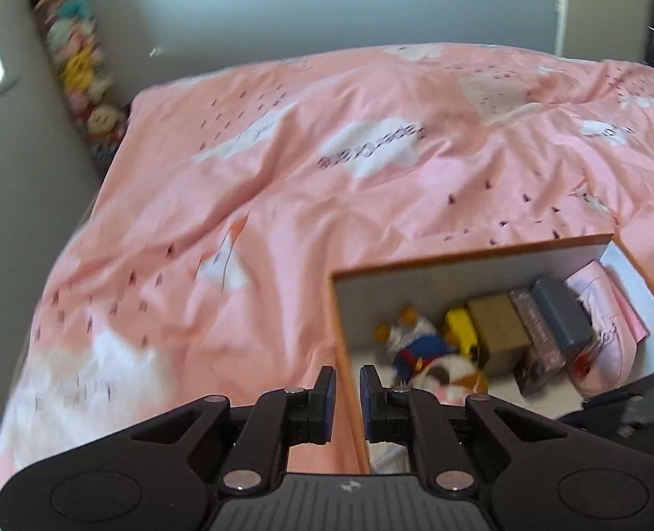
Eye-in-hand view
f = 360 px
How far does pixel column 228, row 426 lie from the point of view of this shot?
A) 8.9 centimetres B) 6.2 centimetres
A
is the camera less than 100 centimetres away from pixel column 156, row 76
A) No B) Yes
A
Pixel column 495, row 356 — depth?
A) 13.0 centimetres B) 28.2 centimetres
B
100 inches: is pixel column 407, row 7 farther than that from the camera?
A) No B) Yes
A
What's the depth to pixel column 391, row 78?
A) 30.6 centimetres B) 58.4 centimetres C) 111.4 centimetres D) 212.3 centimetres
B
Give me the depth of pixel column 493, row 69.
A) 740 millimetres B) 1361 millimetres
A
